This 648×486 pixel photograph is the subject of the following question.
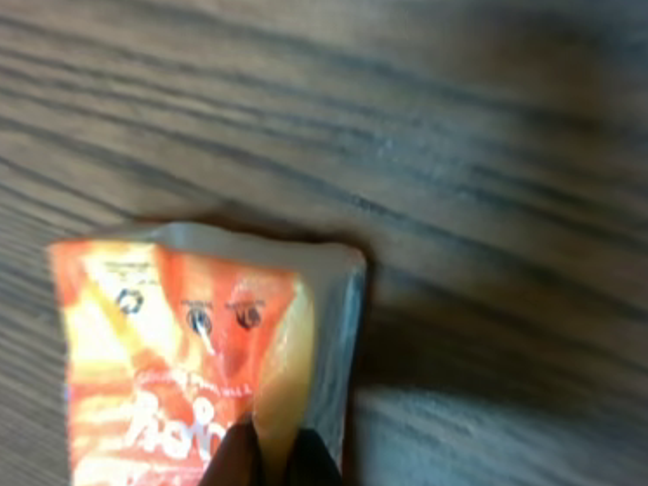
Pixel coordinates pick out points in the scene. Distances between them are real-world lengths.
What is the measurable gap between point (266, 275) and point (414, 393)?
3.7cm

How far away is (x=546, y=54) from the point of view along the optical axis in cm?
8.5

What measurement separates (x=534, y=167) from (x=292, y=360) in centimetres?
4.8

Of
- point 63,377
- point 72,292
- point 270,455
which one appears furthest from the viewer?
point 63,377

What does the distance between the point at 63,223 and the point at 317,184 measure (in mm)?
59

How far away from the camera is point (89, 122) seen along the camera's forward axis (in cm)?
11.1

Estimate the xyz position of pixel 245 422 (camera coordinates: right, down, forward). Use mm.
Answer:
(-13, 29, 91)

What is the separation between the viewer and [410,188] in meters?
0.096

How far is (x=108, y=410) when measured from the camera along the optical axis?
0.360 feet

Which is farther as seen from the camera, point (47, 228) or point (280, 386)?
point (47, 228)

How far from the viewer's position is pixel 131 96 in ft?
0.351

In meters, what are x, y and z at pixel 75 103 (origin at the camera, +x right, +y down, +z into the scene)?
(-0.051, -0.028, 0.111)

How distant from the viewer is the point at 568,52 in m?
0.084

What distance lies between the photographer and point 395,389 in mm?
106

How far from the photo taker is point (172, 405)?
10.4 centimetres

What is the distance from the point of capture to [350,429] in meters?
0.111

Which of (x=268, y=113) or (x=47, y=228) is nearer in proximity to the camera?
(x=268, y=113)

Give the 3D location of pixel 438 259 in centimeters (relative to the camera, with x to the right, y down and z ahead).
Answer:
(1.9, 0.3, 9.7)

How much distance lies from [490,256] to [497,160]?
1.6cm

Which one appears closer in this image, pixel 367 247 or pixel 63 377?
pixel 367 247

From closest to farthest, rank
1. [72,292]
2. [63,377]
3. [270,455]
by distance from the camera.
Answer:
[270,455]
[72,292]
[63,377]

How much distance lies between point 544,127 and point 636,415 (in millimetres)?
49
